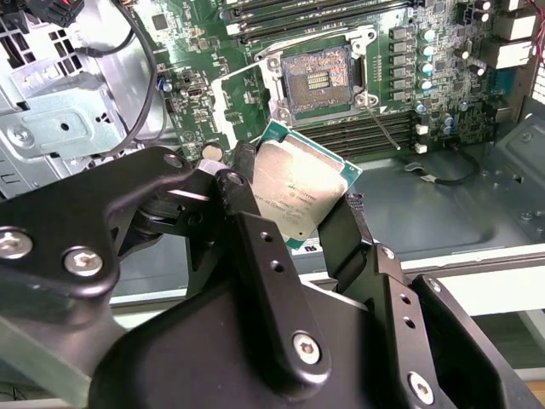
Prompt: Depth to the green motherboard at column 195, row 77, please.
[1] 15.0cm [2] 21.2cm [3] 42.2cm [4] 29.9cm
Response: 4

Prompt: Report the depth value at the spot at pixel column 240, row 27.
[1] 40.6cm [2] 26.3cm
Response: 2

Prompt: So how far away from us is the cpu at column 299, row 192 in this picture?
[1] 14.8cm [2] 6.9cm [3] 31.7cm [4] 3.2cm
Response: 1

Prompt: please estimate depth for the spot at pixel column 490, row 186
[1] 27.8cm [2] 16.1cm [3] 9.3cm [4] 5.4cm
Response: 1

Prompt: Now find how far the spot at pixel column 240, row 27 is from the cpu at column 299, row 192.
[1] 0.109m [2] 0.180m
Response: 2

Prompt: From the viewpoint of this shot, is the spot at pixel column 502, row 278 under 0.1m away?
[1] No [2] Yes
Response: 1

